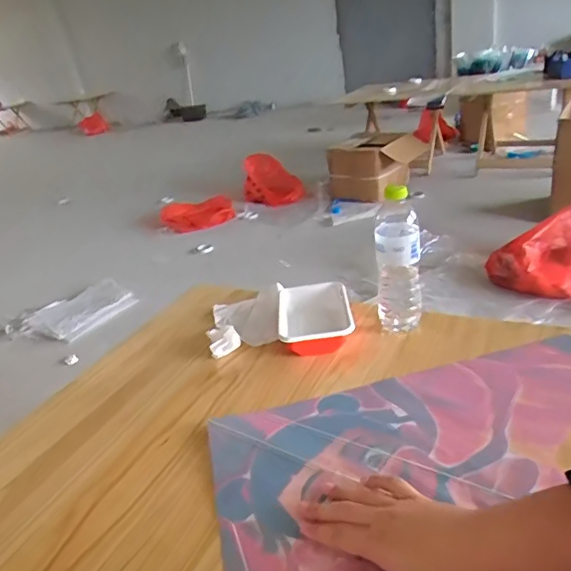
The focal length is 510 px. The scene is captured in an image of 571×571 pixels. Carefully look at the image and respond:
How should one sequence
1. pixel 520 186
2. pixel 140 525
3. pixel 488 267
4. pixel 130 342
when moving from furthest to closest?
pixel 520 186 → pixel 488 267 → pixel 130 342 → pixel 140 525

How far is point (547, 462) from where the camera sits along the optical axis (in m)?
0.573

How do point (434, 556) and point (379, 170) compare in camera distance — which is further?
point (379, 170)

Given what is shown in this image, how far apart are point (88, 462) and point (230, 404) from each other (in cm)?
20.3

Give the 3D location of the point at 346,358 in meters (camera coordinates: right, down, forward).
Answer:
(0.097, 0.117, 0.805)

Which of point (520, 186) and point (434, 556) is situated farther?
point (520, 186)

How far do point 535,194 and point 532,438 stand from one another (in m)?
2.208

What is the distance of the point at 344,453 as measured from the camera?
24.44 inches

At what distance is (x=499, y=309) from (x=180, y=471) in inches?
60.63

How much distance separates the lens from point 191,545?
521mm

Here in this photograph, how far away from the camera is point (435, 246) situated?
2133 mm

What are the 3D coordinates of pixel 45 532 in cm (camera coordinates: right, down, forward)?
(-27.8, 28.6, 58.6)

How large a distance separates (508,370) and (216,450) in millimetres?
430

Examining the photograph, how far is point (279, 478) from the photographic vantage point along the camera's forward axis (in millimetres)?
593

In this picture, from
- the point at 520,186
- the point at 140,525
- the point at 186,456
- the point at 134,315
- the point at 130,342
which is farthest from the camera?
the point at 520,186

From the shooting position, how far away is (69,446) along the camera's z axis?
70.7 cm

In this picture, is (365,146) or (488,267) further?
(365,146)

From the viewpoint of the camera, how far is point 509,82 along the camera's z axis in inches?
100.56

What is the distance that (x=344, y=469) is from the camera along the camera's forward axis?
23.10 inches

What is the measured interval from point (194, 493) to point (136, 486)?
3.58 inches

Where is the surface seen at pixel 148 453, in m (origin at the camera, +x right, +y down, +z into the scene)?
(-0.185, 0.227, 0.683)

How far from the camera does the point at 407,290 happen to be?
33.42 inches

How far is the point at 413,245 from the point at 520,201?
2.072 m
